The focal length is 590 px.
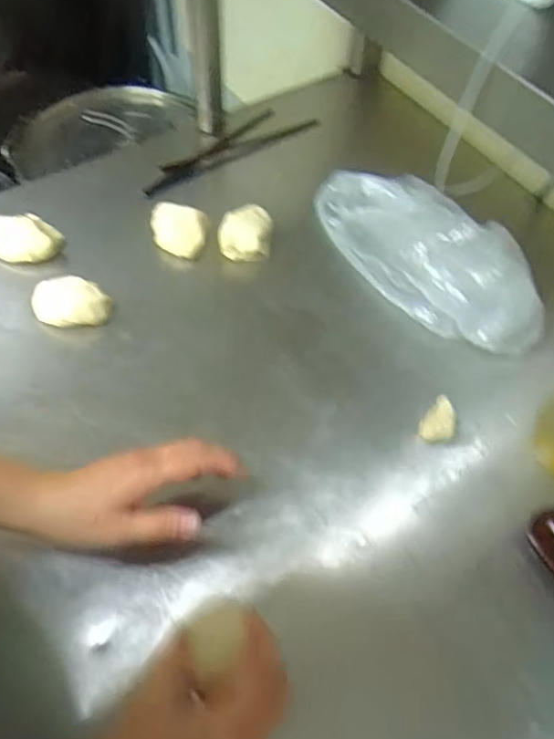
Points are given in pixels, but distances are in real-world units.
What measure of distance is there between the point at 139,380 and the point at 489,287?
0.36 m

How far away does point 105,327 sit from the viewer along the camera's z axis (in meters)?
0.62

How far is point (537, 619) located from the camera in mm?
485

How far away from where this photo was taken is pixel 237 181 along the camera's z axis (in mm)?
754

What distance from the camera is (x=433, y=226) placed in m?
0.60

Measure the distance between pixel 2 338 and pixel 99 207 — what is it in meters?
0.22

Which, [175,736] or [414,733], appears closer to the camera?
[175,736]

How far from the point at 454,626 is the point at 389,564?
92mm

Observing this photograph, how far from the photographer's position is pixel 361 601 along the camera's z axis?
23.20 inches

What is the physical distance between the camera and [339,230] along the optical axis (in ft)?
2.26

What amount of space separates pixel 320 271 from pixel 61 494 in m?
0.38

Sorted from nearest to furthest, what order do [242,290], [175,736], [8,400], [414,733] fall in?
1. [175,736]
2. [414,733]
3. [8,400]
4. [242,290]

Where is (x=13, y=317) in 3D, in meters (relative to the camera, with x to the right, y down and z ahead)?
(-0.280, -0.056, 0.628)

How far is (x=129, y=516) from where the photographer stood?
411mm

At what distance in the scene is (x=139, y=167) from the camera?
0.80 metres

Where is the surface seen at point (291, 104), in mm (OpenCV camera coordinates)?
(21, -374, 840)

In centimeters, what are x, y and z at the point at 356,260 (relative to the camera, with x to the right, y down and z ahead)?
(8.8, -12.1, 66.0)

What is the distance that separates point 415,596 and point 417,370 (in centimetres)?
22.5

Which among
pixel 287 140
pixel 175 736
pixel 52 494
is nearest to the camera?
pixel 175 736

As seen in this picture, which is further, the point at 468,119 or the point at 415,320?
the point at 415,320

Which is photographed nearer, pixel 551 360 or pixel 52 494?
pixel 52 494

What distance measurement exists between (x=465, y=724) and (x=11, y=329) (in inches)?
21.96

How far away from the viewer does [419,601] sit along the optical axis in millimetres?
564
